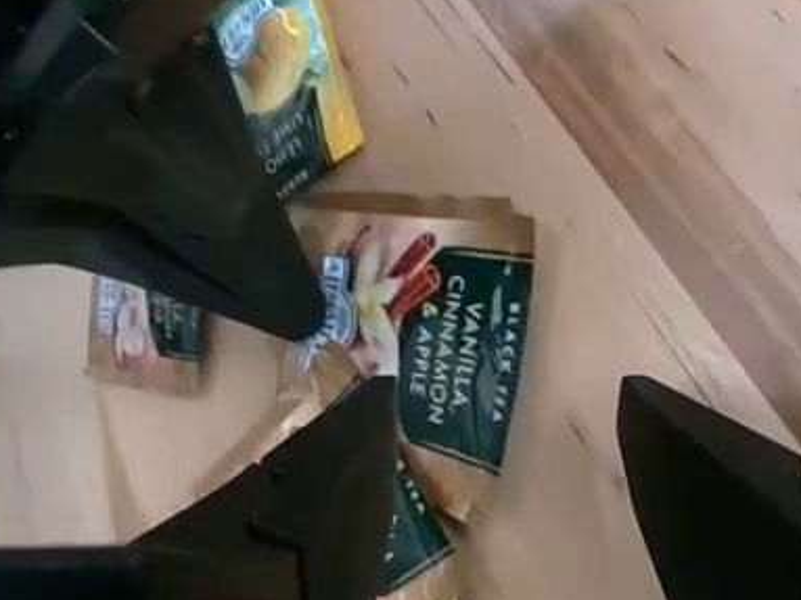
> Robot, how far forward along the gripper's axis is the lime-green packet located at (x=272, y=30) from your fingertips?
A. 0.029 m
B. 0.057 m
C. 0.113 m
C
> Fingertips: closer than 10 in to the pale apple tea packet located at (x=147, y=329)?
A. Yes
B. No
A
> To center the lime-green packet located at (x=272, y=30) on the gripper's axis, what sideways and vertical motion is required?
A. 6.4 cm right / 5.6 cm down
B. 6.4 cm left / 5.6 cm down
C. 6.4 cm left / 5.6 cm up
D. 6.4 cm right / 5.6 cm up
C
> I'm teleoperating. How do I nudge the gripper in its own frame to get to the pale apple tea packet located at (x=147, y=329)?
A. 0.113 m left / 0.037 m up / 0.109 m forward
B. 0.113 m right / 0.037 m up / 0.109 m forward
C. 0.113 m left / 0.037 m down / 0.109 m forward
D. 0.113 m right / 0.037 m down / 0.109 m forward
C
